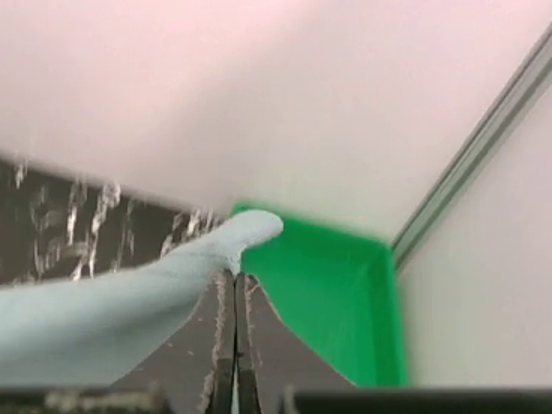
Prompt: what's the real distance the spot at (426, 131) to the spot at (465, 53)
Give it in cm. Number only.
Response: 11.5

Prompt: Judging by depth only, is the spot at (237, 116) nearer to the viewer than the spot at (399, 29)?
Response: No

Prompt: 90 cm: is the spot at (512, 347) farther than that from the camera?
Response: No

Prompt: Report the depth value at the spot at (246, 90). Give it in cm. Number only.
Response: 74.3

Prompt: Using depth, how far is the spot at (246, 90) from the spot at (465, 41) in cm? Number only.
Response: 26.4

Prompt: In this picture, how far from the camera is the spot at (465, 53) in cm? Number only.
Response: 68.4

Prompt: Guess how far the spot at (465, 41) is from the lens. Give it in cm. Number only.
Response: 67.4

Prompt: How far into the scene is the spot at (426, 131), counting from the camera in cm? Number only.
Response: 76.5

